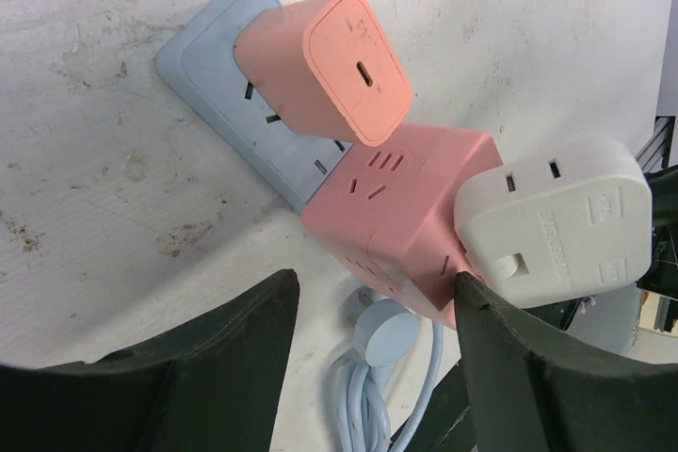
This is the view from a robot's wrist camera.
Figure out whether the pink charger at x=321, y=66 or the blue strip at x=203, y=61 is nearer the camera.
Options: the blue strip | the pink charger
the pink charger
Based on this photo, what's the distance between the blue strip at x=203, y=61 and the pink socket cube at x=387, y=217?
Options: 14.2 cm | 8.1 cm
8.1 cm
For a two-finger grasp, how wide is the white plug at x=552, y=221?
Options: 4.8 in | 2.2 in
2.2 in
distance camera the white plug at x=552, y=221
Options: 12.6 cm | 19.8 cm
12.6 cm
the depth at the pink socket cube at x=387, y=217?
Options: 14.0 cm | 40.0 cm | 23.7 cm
14.0 cm
